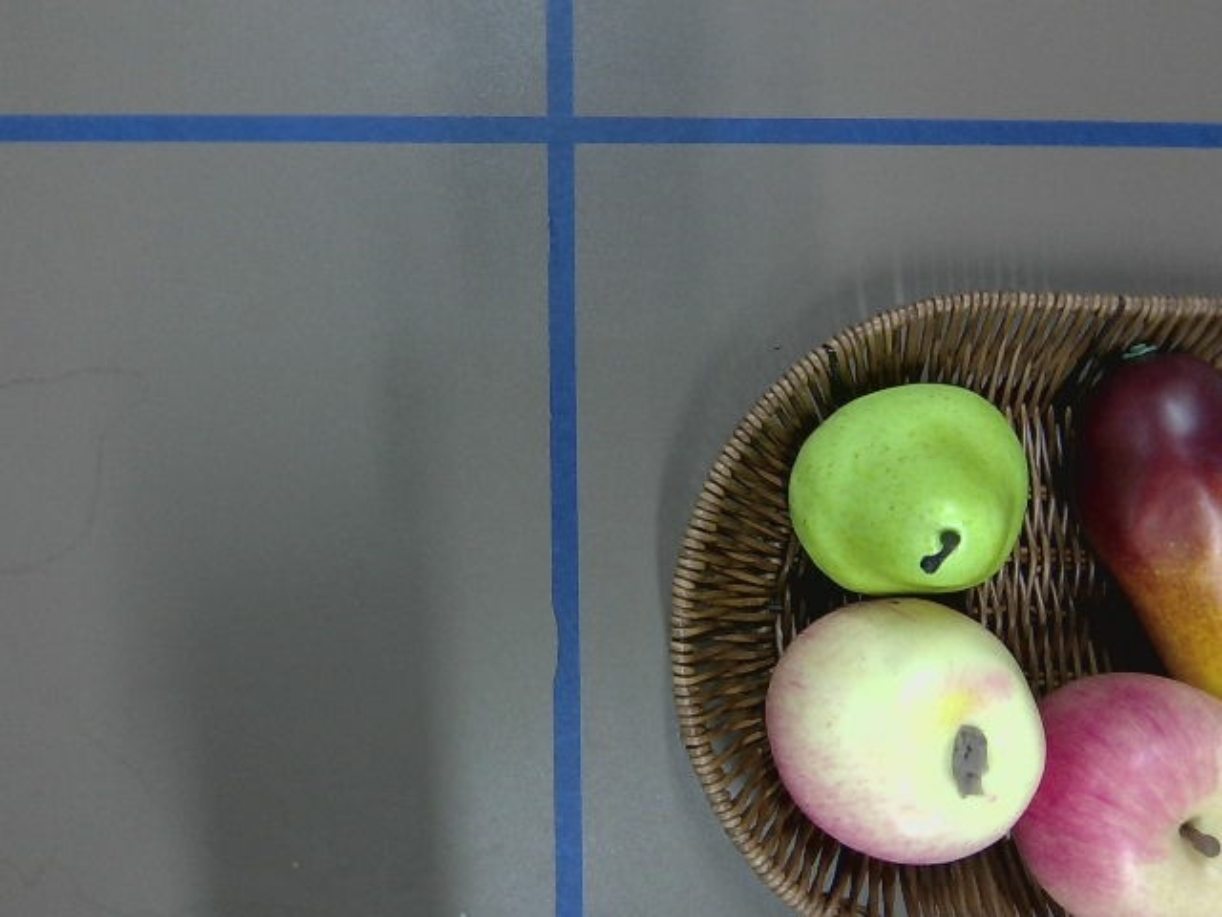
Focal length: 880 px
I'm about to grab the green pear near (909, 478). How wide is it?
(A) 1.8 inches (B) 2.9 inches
B
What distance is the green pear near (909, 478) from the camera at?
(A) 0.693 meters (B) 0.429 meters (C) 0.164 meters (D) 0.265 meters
D
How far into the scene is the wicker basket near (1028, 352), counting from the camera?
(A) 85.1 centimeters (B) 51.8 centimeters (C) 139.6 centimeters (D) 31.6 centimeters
D
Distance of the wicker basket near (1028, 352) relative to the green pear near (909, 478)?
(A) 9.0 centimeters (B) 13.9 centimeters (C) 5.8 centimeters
A
